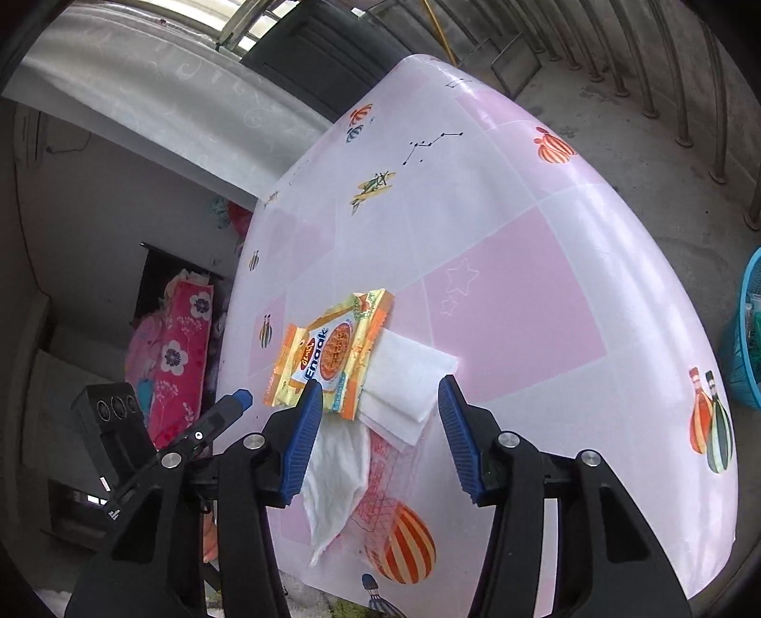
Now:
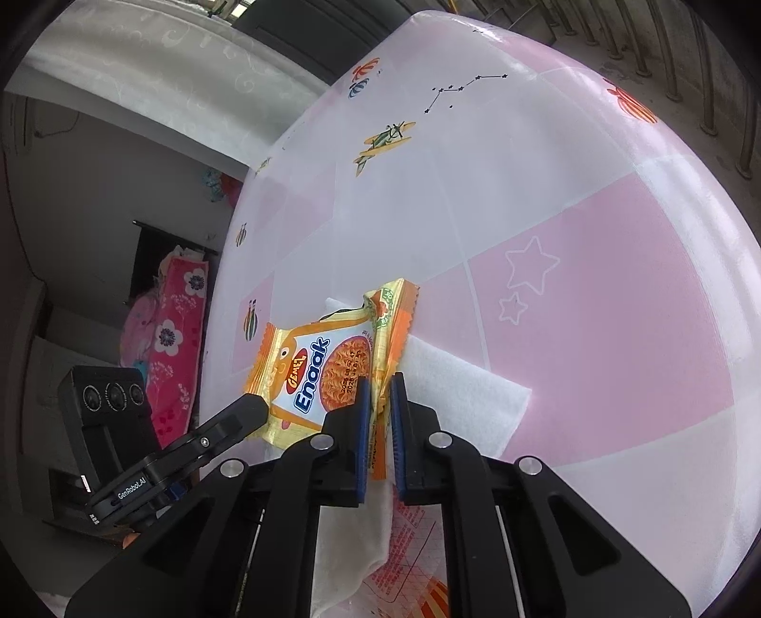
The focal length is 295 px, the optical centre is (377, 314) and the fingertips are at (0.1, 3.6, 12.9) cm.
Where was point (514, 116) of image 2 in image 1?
[463, 167]
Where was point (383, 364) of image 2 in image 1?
[361, 342]
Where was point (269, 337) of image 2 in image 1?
[292, 335]
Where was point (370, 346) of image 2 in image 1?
[351, 330]
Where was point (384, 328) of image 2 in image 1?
[366, 319]
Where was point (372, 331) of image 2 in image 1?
[353, 319]
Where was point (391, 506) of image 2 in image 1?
[369, 447]
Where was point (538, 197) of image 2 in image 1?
[470, 231]
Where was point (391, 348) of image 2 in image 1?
[369, 333]
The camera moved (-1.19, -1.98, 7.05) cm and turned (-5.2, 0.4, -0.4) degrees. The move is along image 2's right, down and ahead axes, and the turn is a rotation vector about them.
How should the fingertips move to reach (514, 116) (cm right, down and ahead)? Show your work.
Same point in image 1: (463, 167)
Lens distortion: too large to triangulate
Depth by eye: about 13.3 cm
Right of the camera: about 8.3 cm
Down from the camera: about -11.9 cm
From the fingertips = (right, down, depth) - fingertips = (8.3, -11.9, 13.3) - (0.1, 3.6, 12.9) = (8.2, -15.5, 0.4) cm
Between the fingers? no
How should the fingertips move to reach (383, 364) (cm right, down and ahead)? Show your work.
Same point in image 1: (361, 342)
Lens distortion: small
Corrected for the turn = (361, 342) rotated by (5.2, -0.4, 0.4) degrees = (359, 315)
Parallax in y = 315 - 364 = -49 px
Pixels from centre = 315 - 314 = 1 px
Depth = (focal length * move down - pixels from centre * move ahead) / parallax = (295 * (-1.98) - 1 * 7.05) / (-49) = (-584.1 - 7.05) / (-49) = -591.15 / (-49) = 12.1 cm
Right of the camera = (x - centre x) * depth / focal length = (383 - 377) * 12.1 / 295 = 0.2 cm
Down from the camera = (y - centre y) * depth / focal length = (364 - 314) * 12.1 / 295 = 2.1 cm
From the fingertips = (right, down, depth) - fingertips = (0.2, 2.1, 12.1) - (0.1, 3.6, 12.9) = (0.1, -1.5, -0.8) cm
Between the fingers? maybe
